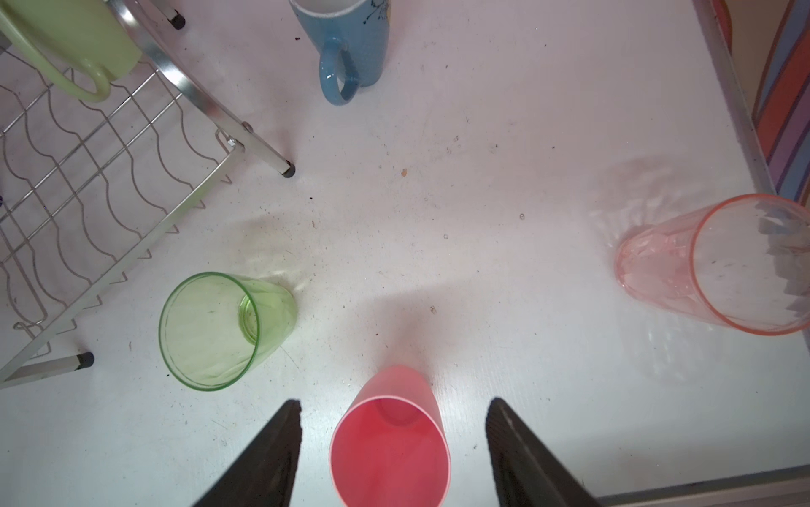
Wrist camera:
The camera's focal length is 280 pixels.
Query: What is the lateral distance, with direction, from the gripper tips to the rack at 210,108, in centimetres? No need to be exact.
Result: left: 12
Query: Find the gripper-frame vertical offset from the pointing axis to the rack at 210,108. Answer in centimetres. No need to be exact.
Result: up: 8
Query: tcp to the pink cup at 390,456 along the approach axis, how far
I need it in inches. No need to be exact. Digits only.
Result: 3
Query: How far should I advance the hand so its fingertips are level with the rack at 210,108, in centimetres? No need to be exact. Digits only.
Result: 16
